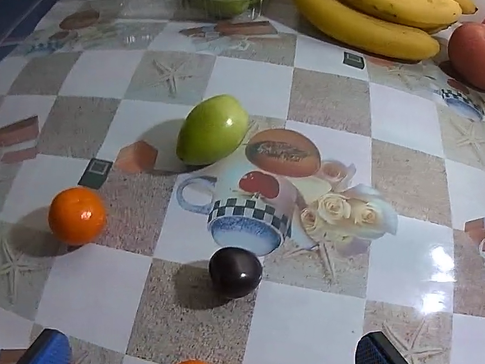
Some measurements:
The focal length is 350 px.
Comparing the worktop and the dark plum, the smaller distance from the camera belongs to the dark plum.
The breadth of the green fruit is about 39 mm.
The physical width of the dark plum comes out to 30 mm.
